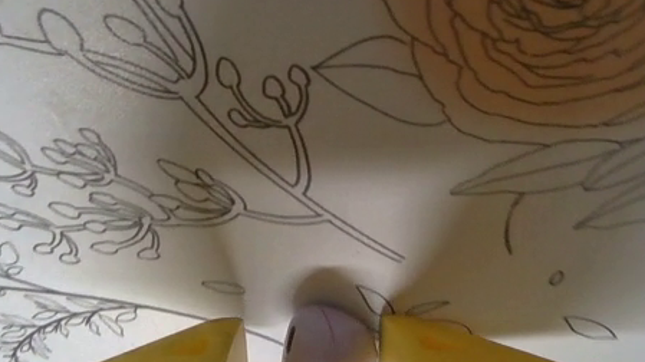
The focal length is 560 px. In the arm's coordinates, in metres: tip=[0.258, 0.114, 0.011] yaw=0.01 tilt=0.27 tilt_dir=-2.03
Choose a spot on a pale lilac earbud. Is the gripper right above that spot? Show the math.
Pale lilac earbud: pixel (328, 356)
Going straight down, the gripper lands at: (313, 341)
Error right in the picture ≈ 0.003 m
Error up in the picture ≈ 0.005 m (measured parallel to the ground, though from here the point appears below the landing spot)
Picture right, in the arm's axes = (cos(yaw), sin(yaw)) = (cos(0.01), sin(0.01)) = (1.000, 0.010)
Picture up, in the arm's axes = (-sin(yaw), cos(yaw)) = (-0.010, 1.000)
Move = error right × picture right + error up × picture up = 0.003 × (1.000, 0.010) + 0.005 × (-0.010, 1.000) = (0.003, 0.005) m
Target = tip + move = (0.258, 0.114) + (0.003, 0.005) = (0.261, 0.119) m
Length of the move = √(0.003² + 0.005²) = 0.006 m
Lined up (within 0.02 m)? 0.006 < 0.02, so yes
